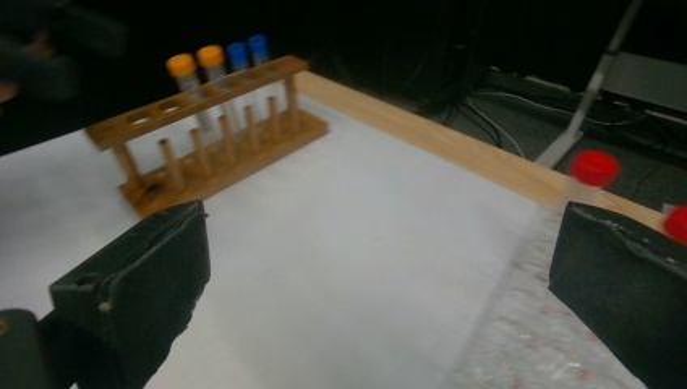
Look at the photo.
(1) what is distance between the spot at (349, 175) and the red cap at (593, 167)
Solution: 23.9 cm
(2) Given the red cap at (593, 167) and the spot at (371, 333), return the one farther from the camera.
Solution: the spot at (371, 333)
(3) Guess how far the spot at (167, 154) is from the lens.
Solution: 32.4 cm
